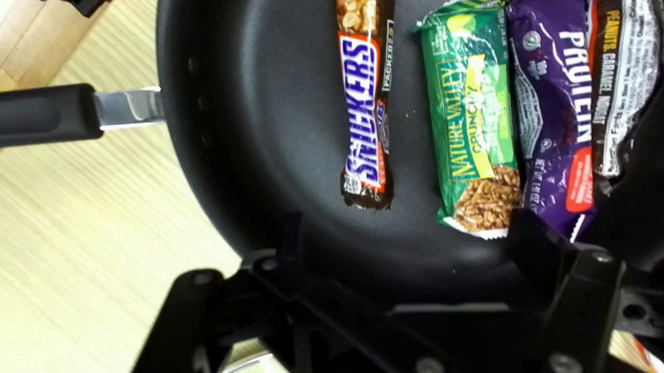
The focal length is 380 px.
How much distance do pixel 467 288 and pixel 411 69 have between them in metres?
0.136

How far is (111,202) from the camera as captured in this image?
260 mm

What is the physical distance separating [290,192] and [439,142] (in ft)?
0.316

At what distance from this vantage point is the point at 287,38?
22.4 centimetres

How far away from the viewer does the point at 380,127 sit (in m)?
0.213

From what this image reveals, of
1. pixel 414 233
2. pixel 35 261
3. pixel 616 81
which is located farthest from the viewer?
pixel 35 261

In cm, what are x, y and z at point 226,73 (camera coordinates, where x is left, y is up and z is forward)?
(6.3, 6.3, 22.0)

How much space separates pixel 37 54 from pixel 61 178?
3.197 ft

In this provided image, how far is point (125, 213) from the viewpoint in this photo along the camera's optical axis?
0.261m

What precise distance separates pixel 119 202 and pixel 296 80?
14.9 cm

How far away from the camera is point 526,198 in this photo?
0.212m

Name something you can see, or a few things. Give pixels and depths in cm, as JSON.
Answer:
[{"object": "green bar", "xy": [469, 119], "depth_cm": 20.4}, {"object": "purple bar", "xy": [555, 103], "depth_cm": 19.3}, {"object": "brown-and-white bar", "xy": [627, 93], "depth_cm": 19.0}]

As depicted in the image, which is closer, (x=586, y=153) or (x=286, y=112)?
(x=586, y=153)

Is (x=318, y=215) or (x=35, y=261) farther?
(x=35, y=261)

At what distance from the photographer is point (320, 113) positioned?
0.234 meters

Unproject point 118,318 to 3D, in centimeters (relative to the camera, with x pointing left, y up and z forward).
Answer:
(16.1, -10.1, 28.0)

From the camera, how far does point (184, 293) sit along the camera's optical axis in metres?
0.099

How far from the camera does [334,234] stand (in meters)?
0.246
